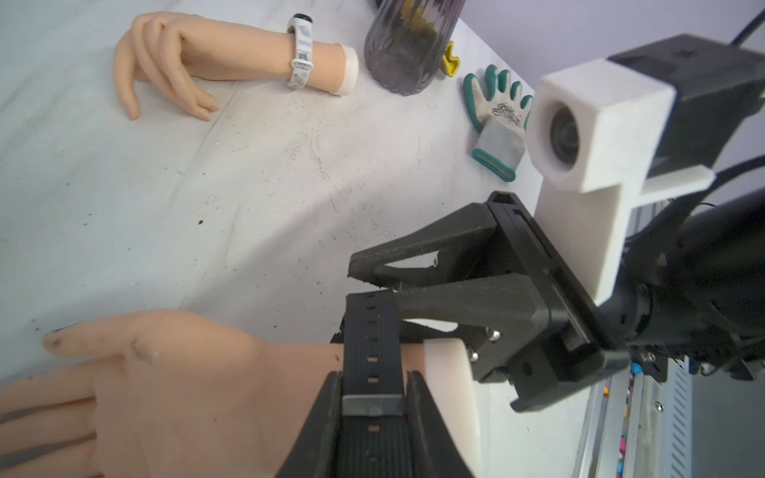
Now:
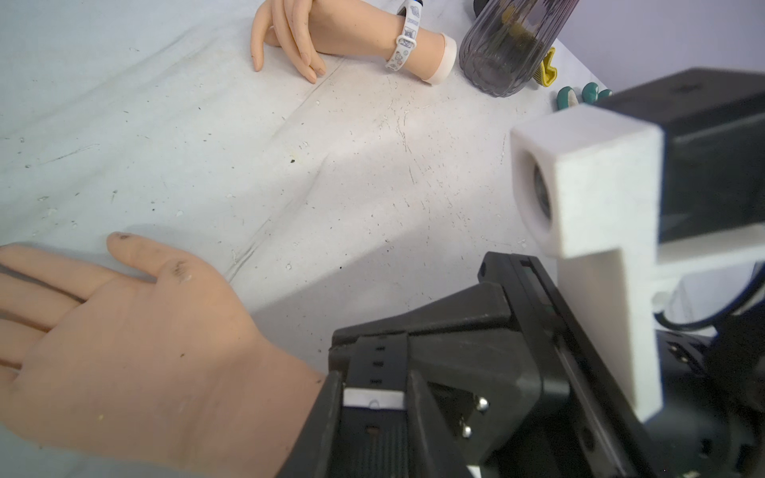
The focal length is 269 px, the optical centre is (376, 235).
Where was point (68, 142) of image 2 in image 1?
out of view
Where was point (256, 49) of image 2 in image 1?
[126, 95]
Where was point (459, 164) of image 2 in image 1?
[379, 179]
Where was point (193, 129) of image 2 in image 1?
[67, 213]
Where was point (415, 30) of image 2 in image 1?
[309, 51]
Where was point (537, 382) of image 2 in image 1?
moved
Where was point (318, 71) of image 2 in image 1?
[209, 108]
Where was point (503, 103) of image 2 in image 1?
[414, 101]
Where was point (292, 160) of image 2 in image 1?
[200, 221]
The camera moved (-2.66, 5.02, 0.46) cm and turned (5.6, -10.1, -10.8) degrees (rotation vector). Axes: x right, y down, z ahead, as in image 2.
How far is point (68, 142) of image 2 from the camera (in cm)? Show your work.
Same point in image 1: out of view, so can't triangulate
Estimated depth ≈ 18.9 cm
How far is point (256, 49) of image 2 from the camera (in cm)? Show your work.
Same point in image 1: (126, 95)
Lens distortion: small, but non-square pixels can throw off triangulation
Estimated depth ≈ 25.4 cm
